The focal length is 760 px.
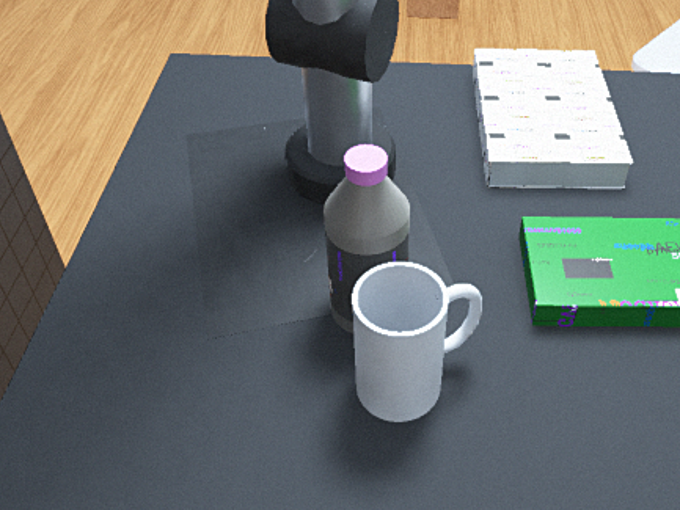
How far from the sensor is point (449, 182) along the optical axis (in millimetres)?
755

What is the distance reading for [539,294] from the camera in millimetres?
616

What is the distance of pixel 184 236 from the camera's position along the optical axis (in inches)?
28.30

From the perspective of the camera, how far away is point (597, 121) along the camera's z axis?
76.0 centimetres

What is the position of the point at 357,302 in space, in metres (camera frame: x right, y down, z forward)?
(0.012, 0.032, 0.530)

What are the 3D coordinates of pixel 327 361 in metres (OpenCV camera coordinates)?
(-0.009, 0.084, 0.615)

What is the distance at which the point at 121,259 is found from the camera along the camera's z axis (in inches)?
27.63

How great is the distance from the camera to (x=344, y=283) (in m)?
0.591

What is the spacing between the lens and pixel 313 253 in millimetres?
696

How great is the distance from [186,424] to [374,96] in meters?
0.438

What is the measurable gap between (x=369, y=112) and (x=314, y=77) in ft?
0.227

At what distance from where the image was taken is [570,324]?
0.623 meters

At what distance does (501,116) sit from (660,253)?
223 millimetres

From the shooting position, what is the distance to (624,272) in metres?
0.627

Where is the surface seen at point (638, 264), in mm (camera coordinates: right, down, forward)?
(255, 9, 633)
